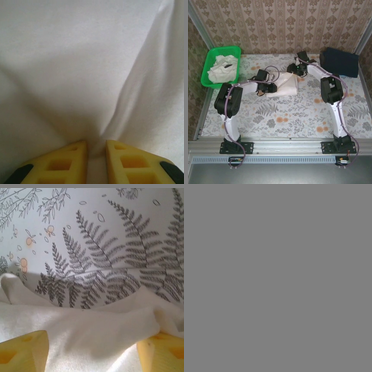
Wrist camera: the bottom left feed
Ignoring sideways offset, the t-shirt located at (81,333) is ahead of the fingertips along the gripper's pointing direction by 18 mm.
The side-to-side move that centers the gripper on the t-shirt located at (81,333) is 8 mm to the left.
